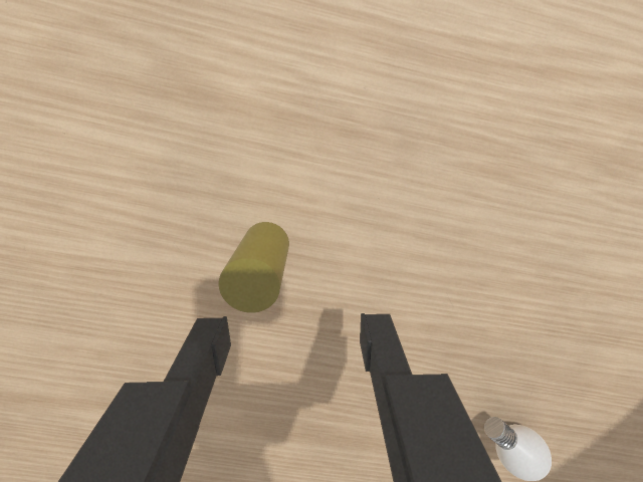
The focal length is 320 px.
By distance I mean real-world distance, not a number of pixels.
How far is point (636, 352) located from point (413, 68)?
273mm

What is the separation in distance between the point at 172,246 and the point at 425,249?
0.547ft

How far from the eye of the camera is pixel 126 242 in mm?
208

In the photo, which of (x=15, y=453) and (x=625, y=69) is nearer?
(x=625, y=69)

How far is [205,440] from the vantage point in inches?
10.60

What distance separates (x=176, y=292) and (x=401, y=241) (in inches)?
6.18

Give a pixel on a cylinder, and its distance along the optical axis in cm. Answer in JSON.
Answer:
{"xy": [255, 269], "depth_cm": 15.1}

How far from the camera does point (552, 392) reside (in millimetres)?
259

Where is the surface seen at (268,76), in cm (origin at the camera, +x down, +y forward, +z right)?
(-9.1, 17.7, -2.9)

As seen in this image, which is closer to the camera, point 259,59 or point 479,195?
point 259,59

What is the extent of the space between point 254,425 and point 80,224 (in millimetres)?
199

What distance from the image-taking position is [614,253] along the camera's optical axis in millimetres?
218

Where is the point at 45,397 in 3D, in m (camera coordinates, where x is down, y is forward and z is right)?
(0.122, 0.250, -0.215)

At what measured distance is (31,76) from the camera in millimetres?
175

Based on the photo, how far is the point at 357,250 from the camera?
0.700 ft

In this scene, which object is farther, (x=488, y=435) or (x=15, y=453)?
(x=15, y=453)

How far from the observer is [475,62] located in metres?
0.18

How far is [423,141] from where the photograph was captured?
0.624ft

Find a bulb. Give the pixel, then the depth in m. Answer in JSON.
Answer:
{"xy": [519, 449], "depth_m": 0.240}
